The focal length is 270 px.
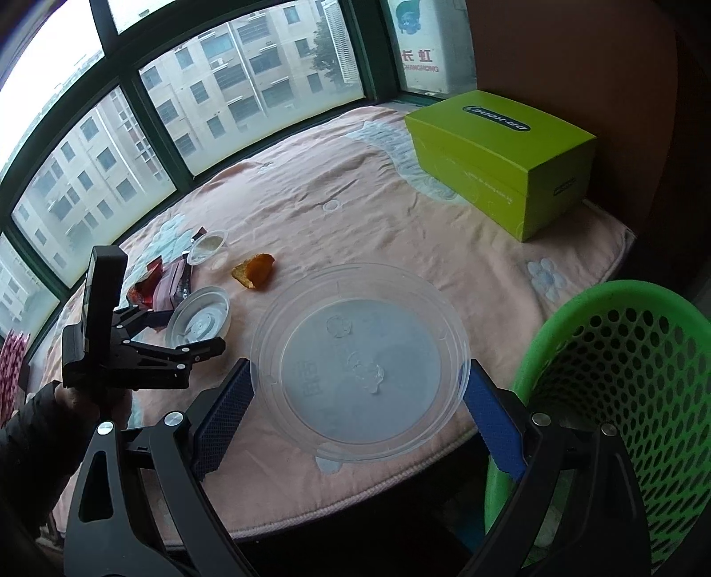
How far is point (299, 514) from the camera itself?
0.464ft

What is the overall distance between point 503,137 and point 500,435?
10.14 inches

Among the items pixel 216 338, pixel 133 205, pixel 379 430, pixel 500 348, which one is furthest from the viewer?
pixel 133 205

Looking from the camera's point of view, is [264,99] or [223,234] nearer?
[223,234]

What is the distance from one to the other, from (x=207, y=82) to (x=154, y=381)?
698 mm

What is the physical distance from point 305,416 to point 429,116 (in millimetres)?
338

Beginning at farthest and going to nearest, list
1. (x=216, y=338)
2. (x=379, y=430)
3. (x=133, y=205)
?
(x=133, y=205), (x=216, y=338), (x=379, y=430)

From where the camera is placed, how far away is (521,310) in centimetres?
19.6

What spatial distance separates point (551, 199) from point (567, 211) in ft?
0.196

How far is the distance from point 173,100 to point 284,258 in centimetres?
58.8

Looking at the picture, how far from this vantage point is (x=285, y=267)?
304mm

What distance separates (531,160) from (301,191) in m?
0.330

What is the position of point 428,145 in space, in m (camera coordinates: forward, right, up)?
(0.306, 0.089, 0.180)

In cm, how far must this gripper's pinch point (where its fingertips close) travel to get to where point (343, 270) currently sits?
4.5

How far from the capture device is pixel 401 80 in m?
0.642

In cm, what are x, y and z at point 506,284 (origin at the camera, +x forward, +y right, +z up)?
(21.6, 13.1, 0.3)

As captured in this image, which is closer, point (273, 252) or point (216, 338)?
point (216, 338)

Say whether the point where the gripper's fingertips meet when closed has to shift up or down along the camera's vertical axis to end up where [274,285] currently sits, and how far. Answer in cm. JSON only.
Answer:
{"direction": "up", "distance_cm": 3.8}

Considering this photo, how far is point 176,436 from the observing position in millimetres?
59

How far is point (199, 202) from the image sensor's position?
527 mm

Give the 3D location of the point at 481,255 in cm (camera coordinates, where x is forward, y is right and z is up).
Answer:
(24.3, 11.9, 3.0)

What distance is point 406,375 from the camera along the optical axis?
114mm

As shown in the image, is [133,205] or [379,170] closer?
[379,170]

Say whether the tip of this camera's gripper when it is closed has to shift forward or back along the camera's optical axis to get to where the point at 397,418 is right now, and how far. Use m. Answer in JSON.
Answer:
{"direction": "back", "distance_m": 0.023}

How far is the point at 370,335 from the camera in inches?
4.84

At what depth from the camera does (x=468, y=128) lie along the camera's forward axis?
239 mm

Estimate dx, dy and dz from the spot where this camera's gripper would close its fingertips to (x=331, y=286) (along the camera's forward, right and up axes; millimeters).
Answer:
(3, -14, 37)
